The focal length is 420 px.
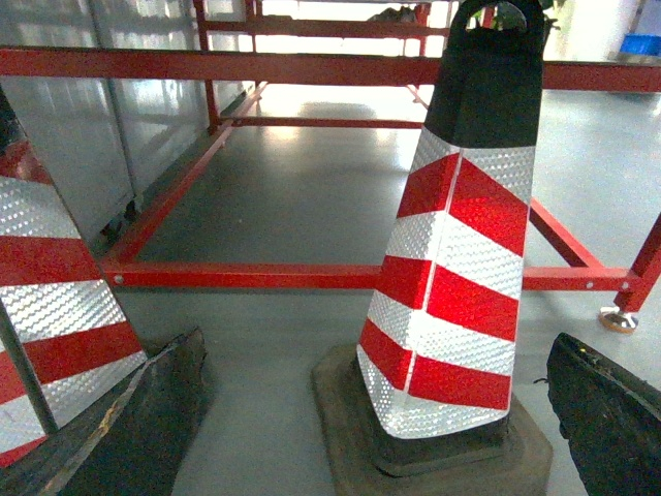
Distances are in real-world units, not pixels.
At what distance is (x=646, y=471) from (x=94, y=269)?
0.603 m

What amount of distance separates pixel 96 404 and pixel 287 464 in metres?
0.658

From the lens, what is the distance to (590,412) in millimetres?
85

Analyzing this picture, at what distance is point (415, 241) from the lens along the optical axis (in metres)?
0.514

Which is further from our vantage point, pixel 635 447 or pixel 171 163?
pixel 171 163

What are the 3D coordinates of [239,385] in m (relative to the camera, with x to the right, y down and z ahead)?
(-0.190, 0.241, 0.786)

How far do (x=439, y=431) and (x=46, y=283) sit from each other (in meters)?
0.543

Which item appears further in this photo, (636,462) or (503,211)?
(503,211)

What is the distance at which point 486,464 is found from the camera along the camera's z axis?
63.8 centimetres

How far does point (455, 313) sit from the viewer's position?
0.517 metres

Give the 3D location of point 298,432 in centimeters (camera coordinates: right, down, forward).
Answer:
(-6.9, 29.4, 70.3)

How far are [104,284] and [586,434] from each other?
603 mm

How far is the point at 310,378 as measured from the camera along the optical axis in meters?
0.803

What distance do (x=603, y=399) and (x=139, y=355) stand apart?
664 mm

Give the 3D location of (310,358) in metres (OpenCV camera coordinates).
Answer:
(-0.060, 0.203, 0.851)

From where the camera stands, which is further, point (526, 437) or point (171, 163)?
point (171, 163)

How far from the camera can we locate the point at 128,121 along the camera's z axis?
1.212 metres

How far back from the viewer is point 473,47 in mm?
419

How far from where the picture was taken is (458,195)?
17.80 inches

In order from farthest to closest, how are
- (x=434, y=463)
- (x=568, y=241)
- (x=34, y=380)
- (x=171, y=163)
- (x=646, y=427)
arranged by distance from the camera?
(x=171, y=163)
(x=568, y=241)
(x=434, y=463)
(x=34, y=380)
(x=646, y=427)

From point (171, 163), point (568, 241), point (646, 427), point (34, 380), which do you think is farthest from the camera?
point (171, 163)

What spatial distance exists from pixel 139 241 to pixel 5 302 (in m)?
0.587

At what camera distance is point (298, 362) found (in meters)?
0.839
